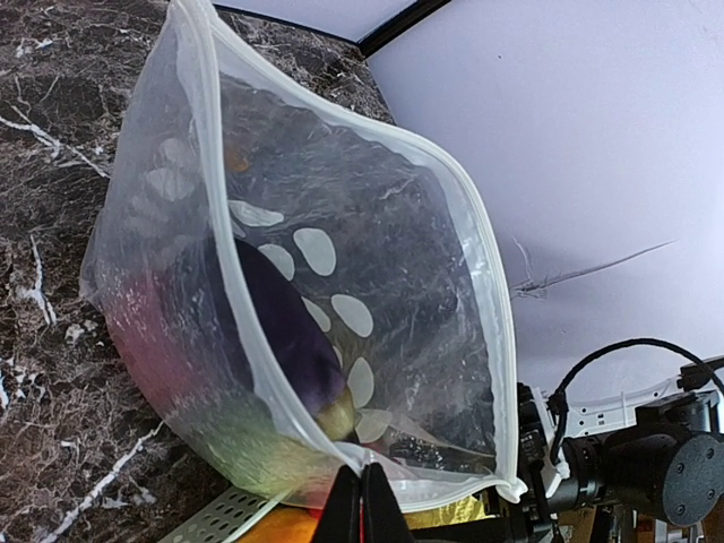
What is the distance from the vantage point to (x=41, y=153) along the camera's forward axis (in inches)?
9.43

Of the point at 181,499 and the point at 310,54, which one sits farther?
the point at 310,54

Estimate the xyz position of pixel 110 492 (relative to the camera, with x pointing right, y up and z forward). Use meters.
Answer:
(-0.178, -0.161, 0.215)

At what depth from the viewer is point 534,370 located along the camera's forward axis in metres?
0.72

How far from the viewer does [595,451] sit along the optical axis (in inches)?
8.66

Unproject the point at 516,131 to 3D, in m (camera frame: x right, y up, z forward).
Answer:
(0.302, 0.259, 0.638)

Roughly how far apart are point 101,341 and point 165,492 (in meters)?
0.23

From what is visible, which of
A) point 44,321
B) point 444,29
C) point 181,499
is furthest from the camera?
point 444,29

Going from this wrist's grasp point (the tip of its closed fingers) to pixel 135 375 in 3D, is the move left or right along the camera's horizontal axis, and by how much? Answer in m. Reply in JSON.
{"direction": "left", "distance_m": 0.153}

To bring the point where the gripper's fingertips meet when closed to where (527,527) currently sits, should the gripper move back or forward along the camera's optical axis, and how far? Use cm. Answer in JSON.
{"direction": "forward", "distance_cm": 9.8}

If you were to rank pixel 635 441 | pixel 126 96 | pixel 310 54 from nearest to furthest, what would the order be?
pixel 635 441 → pixel 126 96 → pixel 310 54

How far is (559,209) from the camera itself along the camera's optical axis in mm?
629

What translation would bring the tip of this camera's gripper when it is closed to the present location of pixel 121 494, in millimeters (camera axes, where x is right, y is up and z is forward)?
(-174, -111, 128)

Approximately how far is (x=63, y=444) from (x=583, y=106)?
0.81 m

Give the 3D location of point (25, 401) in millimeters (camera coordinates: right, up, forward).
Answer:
(-227, -89, 192)

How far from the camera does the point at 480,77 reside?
648mm

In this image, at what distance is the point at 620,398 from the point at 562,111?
48.4 centimetres

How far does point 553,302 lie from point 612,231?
179 millimetres

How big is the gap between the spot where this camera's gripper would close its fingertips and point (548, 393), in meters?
0.77

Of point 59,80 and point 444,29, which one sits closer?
point 59,80

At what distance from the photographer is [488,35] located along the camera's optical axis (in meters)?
0.61

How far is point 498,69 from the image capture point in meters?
0.62

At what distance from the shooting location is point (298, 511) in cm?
23.0

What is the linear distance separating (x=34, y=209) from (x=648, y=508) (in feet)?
1.54

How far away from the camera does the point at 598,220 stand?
23.20 inches

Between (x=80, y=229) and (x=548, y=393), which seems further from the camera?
(x=548, y=393)

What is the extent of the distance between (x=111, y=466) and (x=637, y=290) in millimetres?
782
